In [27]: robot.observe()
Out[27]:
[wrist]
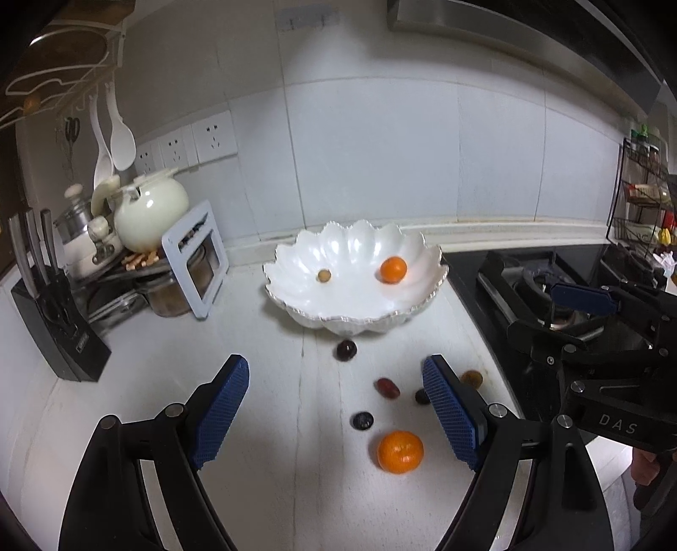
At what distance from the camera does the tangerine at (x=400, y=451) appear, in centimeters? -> 19.5
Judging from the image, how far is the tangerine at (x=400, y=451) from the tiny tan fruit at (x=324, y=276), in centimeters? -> 31.6
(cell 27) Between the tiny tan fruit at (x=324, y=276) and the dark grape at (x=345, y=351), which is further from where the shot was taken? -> tiny tan fruit
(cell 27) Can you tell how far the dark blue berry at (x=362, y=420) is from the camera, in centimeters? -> 24.7
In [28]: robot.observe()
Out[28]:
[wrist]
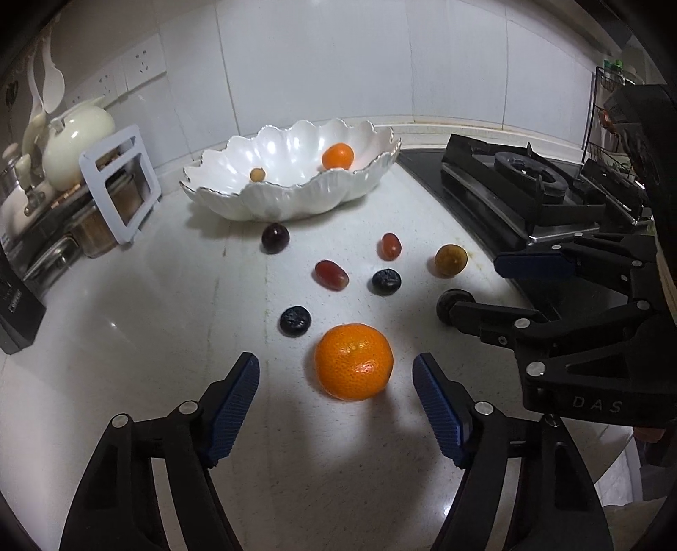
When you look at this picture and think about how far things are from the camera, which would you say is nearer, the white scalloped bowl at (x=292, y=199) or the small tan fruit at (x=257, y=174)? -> white scalloped bowl
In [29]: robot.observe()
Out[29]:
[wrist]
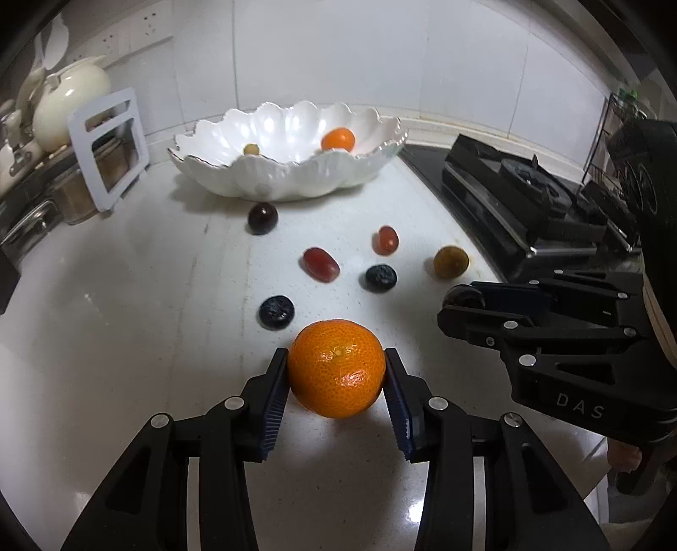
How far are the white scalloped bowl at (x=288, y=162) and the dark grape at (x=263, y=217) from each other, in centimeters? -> 5.2
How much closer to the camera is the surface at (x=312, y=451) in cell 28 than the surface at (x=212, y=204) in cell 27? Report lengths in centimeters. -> 36.4
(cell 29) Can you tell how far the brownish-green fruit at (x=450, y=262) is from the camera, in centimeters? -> 18.1
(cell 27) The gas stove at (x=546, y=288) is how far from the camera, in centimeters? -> 32.7
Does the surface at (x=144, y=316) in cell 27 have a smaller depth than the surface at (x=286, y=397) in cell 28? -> Nope.
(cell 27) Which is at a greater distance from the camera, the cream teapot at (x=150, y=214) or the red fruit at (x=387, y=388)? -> cream teapot
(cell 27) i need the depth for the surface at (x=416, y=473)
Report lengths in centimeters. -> 20.0
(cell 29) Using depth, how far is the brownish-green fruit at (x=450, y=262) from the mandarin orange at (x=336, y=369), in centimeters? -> 13.1
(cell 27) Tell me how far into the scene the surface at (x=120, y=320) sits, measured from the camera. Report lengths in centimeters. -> 44.5
